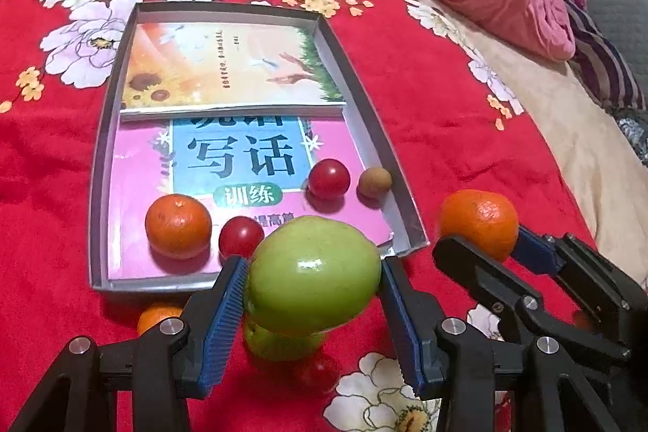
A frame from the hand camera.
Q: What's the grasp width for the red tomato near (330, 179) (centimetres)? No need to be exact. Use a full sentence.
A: The real-world width of the red tomato near (330, 179) is close to 3 cm.
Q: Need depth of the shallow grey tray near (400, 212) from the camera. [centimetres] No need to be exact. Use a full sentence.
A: The shallow grey tray near (400, 212) is at a depth of 25 cm.
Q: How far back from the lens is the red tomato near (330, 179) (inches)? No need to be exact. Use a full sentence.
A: In this image, the depth of the red tomato near (330, 179) is roughly 9 in.
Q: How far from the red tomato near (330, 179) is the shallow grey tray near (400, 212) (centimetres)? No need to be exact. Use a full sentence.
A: The vector from the shallow grey tray near (400, 212) to the red tomato near (330, 179) has a length of 6 cm.
